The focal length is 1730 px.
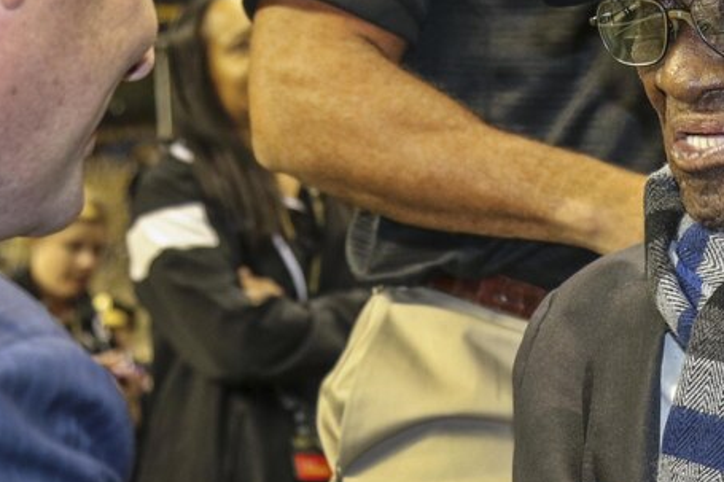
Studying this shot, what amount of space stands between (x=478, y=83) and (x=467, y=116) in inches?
5.8

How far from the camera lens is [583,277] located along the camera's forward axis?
88.8 inches

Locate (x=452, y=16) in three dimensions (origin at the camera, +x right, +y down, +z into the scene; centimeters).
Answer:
(14, -34, 263)

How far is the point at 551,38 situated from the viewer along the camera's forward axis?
256 centimetres

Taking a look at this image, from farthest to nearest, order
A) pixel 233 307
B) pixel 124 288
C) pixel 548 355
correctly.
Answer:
pixel 124 288 > pixel 233 307 > pixel 548 355

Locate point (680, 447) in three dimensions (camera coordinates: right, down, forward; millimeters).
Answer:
(363, 237, 1956)

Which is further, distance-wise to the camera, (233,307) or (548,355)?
(233,307)

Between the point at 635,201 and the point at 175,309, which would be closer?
the point at 635,201

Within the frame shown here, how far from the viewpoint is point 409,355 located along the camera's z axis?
2.54m

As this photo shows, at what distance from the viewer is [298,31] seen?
2.57 metres

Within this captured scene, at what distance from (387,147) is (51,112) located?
2.98ft

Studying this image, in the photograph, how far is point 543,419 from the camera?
213 cm

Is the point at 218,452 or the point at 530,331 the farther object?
the point at 218,452

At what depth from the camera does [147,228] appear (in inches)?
179

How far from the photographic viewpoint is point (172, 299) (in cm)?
435

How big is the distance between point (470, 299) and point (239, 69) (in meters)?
2.23

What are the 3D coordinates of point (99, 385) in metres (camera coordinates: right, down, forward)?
(-0.18, 0.10, 1.24)

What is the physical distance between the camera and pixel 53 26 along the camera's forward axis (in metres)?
1.55

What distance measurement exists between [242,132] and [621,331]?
258 centimetres

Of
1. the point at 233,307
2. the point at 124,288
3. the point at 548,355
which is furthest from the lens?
the point at 124,288

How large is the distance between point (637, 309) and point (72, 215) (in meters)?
0.76

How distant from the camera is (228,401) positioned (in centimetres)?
437

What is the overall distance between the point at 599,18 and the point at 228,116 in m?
2.62
